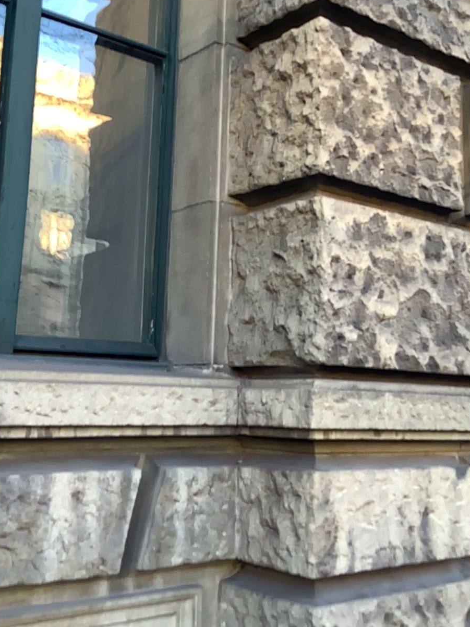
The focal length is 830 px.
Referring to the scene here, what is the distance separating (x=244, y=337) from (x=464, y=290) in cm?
71

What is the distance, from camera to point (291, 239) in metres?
2.27

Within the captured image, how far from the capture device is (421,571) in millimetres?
2352

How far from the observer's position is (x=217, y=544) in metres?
2.18

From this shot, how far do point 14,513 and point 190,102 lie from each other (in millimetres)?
1327

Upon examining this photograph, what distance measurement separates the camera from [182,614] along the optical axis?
7.32ft

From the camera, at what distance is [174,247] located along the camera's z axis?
254 cm

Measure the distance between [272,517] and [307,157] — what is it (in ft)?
3.12

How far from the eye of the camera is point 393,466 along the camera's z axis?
238cm

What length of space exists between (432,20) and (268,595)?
1.76 meters

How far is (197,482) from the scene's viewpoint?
7.14 ft

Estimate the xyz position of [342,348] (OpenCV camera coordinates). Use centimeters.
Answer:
(29, 9, 222)

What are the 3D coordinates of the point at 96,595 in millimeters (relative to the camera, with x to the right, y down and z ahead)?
(-330, 670, 2062)

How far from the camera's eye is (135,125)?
11.0 feet

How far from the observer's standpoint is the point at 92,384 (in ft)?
6.70

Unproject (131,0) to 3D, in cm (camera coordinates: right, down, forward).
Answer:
(-48, -143, 370)

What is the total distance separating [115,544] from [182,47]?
4.96 ft

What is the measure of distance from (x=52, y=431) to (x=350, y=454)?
0.83 meters
